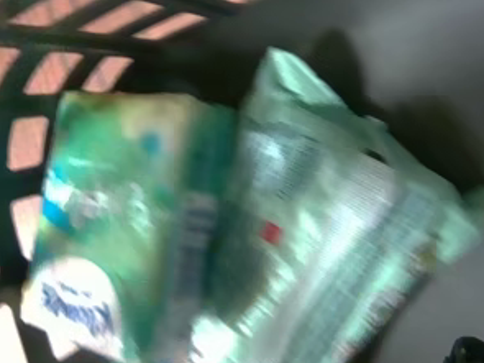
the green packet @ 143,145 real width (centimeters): 4.9
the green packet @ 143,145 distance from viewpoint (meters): 0.142
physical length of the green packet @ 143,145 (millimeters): 70
